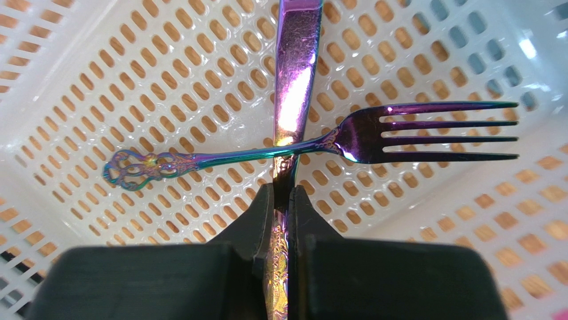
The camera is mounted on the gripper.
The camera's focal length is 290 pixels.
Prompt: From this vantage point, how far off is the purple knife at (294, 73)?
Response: about 13.5 cm

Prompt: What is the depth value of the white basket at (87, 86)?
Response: about 16.1 cm

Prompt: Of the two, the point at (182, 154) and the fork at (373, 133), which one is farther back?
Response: the point at (182, 154)

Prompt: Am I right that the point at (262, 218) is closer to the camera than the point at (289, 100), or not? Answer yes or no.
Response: yes

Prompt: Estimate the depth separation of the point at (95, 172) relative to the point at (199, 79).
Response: about 2.4 cm

